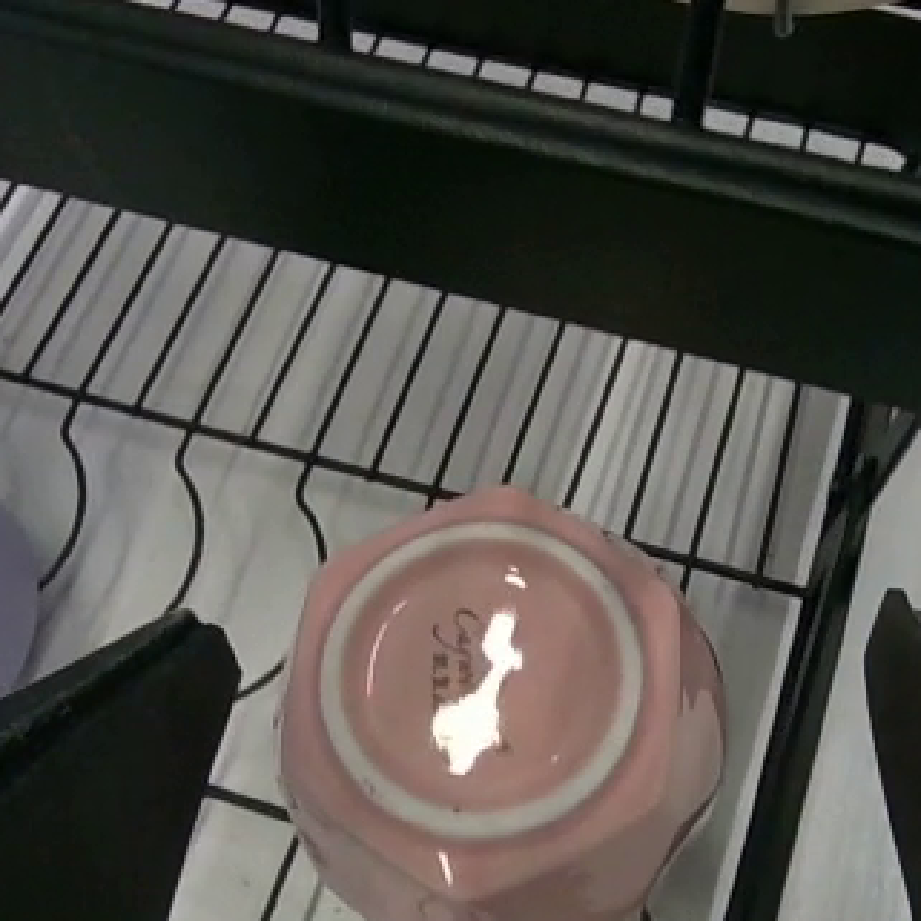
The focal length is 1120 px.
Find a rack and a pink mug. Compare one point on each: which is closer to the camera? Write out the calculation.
Rack: at (449, 113), depth ≈ 6.6 cm
Pink mug: at (506, 730), depth ≈ 15.9 cm
Comparison: 6.6 < 15.9
Answer: rack
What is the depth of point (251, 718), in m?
0.284
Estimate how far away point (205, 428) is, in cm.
31.5
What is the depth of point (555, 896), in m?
0.161
